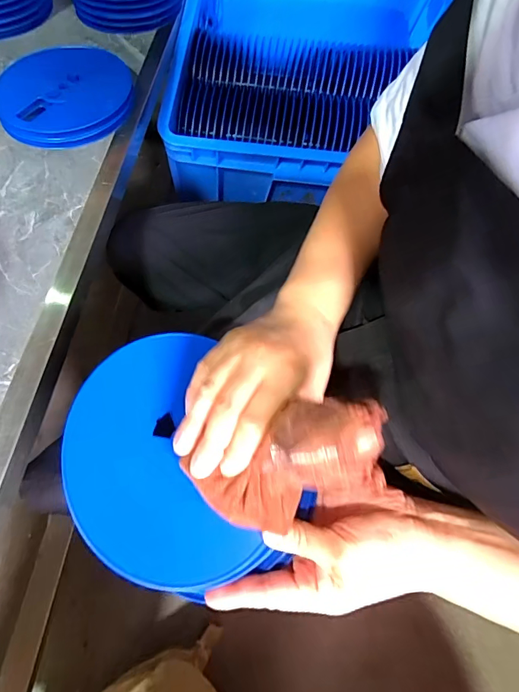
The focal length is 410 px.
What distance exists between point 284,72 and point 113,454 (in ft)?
2.19

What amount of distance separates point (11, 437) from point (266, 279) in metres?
0.31

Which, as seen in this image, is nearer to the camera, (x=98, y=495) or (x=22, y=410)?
(x=98, y=495)

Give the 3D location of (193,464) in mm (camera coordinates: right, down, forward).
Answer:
(-49, 78, 301)

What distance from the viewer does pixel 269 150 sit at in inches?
21.97

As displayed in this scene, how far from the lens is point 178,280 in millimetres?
522

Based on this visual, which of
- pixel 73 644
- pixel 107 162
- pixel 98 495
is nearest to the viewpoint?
pixel 98 495

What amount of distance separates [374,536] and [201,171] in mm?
547

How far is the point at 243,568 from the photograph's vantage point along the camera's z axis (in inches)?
12.75

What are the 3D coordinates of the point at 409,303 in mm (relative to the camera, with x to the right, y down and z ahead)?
(100, -33, 293)

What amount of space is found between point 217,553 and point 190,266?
31.5 cm

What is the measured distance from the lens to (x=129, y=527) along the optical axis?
293 mm

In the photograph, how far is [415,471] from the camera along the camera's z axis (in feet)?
1.20

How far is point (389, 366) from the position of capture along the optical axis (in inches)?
14.37

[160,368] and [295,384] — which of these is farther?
[160,368]

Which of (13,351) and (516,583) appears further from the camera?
(13,351)

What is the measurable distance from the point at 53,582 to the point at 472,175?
0.66 metres

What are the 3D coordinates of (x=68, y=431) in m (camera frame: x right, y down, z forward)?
(-0.139, 0.058, 0.293)

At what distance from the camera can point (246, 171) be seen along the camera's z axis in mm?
628

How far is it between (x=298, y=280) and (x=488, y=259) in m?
0.16

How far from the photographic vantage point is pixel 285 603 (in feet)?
1.06

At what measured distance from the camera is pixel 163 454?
322mm

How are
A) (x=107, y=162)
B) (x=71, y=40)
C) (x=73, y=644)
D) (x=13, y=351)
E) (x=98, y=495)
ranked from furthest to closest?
(x=73, y=644) > (x=71, y=40) > (x=107, y=162) > (x=13, y=351) > (x=98, y=495)
